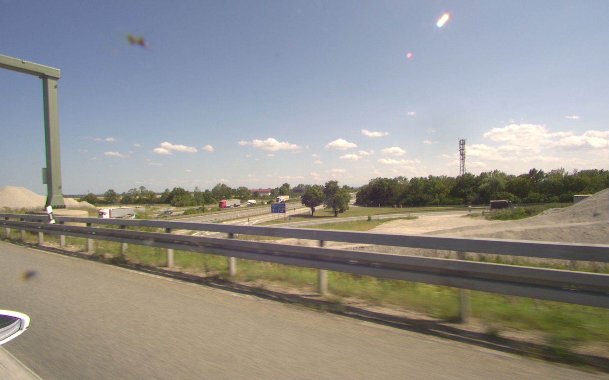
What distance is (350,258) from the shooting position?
35420 millimetres

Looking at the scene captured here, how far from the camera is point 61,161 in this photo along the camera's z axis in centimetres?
1507

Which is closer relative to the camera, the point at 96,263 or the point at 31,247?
the point at 96,263

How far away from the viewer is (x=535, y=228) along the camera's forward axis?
3001cm

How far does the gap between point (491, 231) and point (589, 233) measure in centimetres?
822

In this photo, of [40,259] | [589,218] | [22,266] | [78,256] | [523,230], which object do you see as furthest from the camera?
[589,218]

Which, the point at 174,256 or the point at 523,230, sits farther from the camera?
the point at 523,230

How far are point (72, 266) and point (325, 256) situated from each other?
32673 millimetres

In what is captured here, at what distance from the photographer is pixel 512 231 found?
3039 centimetres

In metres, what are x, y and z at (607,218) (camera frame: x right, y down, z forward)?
(32.19, 2.28, 33.10)

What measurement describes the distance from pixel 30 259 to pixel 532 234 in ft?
118

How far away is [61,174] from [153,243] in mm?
11999

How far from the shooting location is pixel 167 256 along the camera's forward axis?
702cm

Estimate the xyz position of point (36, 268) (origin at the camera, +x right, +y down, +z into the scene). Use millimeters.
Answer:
(-5772, 1497, 6697)

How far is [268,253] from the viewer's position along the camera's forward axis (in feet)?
115

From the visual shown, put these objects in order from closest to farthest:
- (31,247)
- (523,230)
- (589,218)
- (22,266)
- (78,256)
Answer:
1. (22,266)
2. (78,256)
3. (31,247)
4. (523,230)
5. (589,218)

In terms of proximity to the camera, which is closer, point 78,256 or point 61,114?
point 78,256

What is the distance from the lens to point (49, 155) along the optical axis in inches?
587

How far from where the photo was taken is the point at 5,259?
302 inches

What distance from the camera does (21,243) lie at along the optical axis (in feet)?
35.5

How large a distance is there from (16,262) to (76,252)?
1511 mm

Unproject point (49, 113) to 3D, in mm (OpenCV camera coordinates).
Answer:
(-12156, -3776, 14797)

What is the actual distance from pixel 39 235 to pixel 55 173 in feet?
10.5
